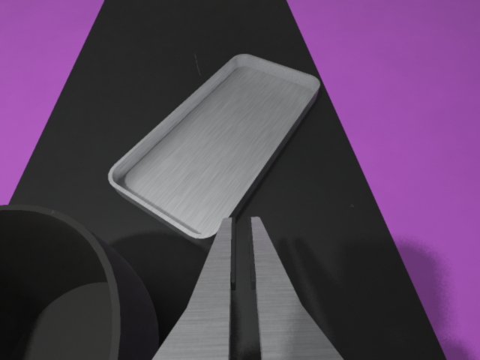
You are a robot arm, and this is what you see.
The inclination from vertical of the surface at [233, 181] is 90 deg.
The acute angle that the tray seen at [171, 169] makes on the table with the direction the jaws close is 57 deg.
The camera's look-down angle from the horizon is 57 deg.
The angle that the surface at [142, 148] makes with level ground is 89 deg.
